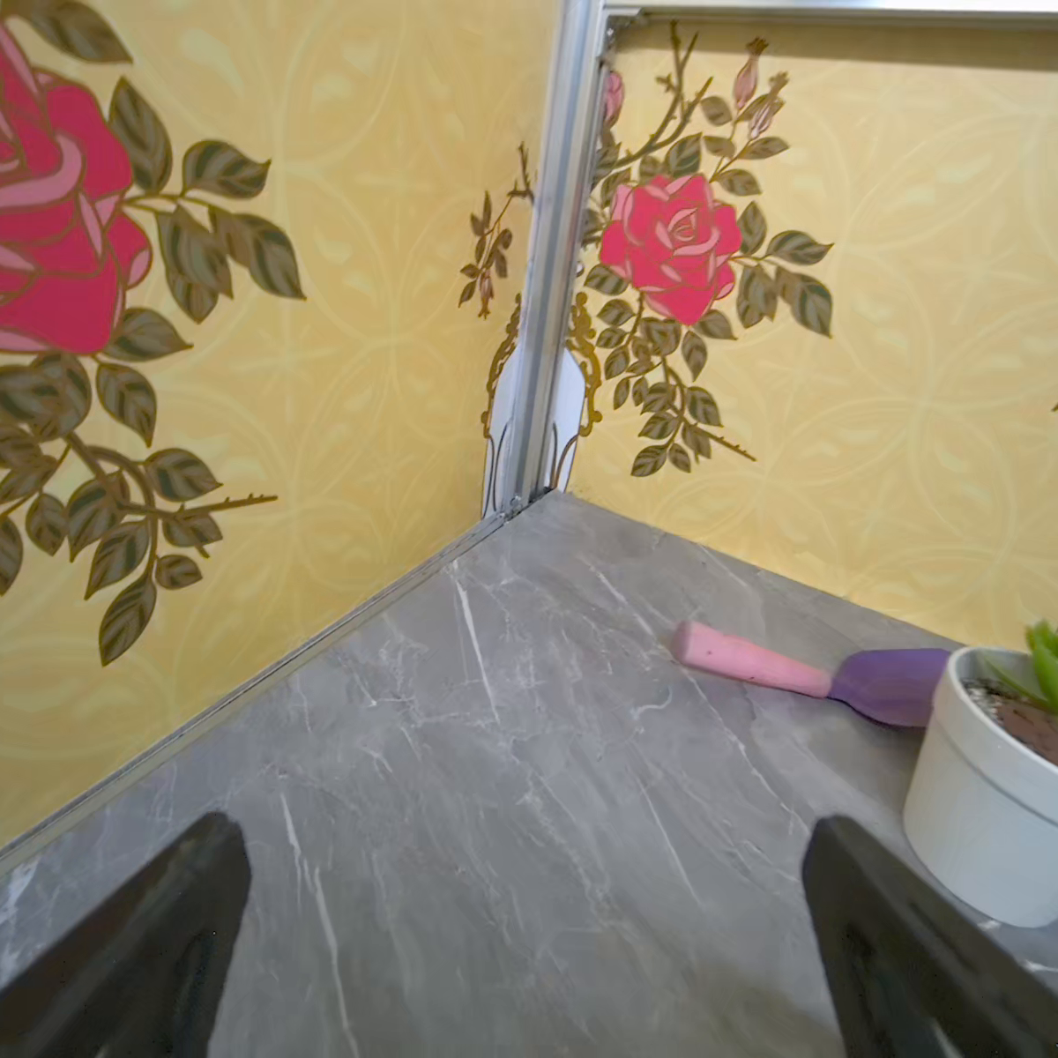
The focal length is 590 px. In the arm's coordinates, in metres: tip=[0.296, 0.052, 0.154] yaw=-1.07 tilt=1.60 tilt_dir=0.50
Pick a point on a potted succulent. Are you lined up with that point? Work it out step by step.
Potted succulent: at (1022, 825)
Spot straight below the gripper: below the image
Offset right in the image ≈ 0.226 m
Offset up in the image ≈ 0.104 m
Image right, in the arm's axes = (cos(yaw), sin(yaw)) = (cos(-1.07), sin(-1.07)) = (0.480, -0.877)
Image up, in the arm's axes = (-sin(yaw), cos(yaw)) = (0.877, 0.480)
Move = offset right × image right + offset up × image up = 0.226 × (0.480, -0.877) + 0.104 × (0.877, 0.480) = (0.200, -0.148) m
Target = tip + move = (0.296, 0.052) + (0.200, -0.148) = (0.496, -0.096) m
Distance to move = √(0.200² + (-0.148)²) = 0.249 m
Lined up (within 0.02 m)? 0.249 ≥ 0.02, so no
